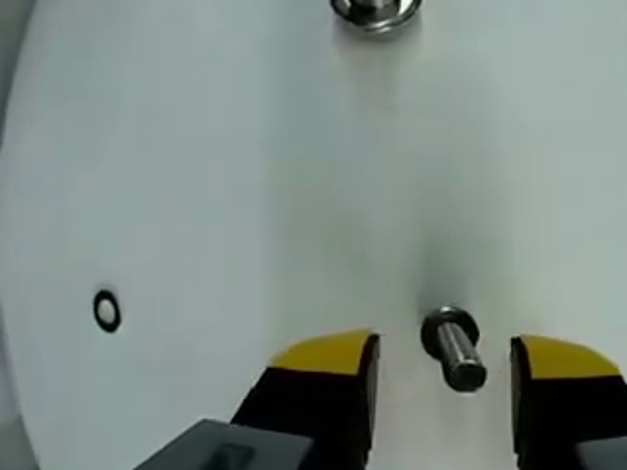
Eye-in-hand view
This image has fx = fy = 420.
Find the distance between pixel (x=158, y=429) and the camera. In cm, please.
Somewhere near 16.6 centimeters.

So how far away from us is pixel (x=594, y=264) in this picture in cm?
12.6 centimeters, roughly.

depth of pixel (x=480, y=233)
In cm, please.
About 13.7 centimeters.

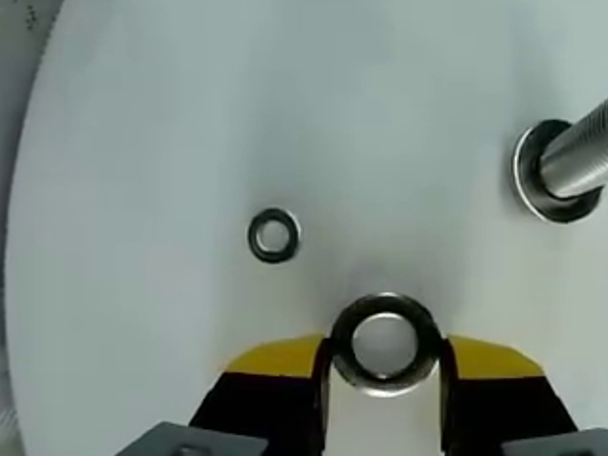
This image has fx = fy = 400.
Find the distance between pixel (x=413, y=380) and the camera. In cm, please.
Somewhere near 12.2 centimeters.

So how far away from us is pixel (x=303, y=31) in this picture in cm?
14.3 centimeters, roughly.

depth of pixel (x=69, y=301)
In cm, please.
About 15.4 centimeters.

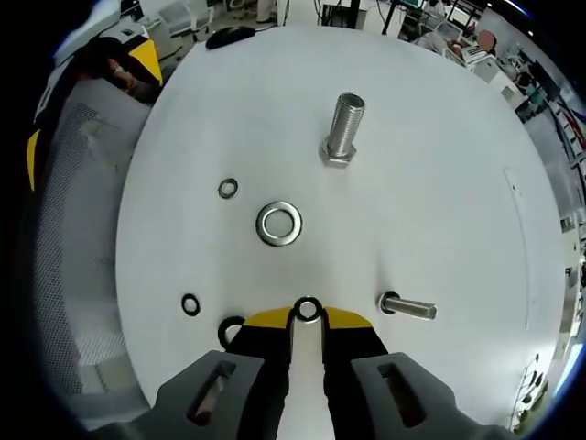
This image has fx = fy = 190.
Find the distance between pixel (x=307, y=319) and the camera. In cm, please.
Somewhere near 12.0 centimeters.

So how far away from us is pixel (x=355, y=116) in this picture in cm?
10.9 centimeters, roughly.

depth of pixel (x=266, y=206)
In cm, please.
About 14.9 centimeters.

